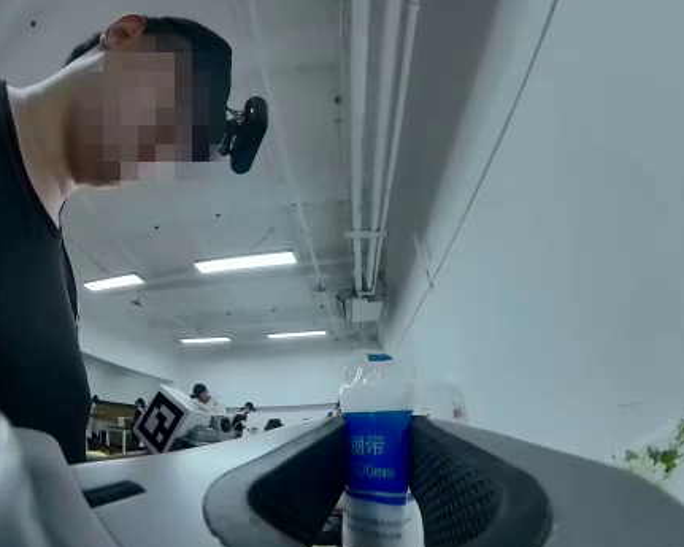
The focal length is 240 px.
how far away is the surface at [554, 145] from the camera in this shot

Around 57.1 cm

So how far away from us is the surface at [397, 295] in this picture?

Around 329.3 cm

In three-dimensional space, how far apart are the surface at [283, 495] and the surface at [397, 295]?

Around 334.1 cm

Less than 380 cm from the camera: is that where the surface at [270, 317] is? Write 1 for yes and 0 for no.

0

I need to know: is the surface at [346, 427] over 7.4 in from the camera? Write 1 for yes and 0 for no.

0

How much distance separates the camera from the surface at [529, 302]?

Around 76.3 cm

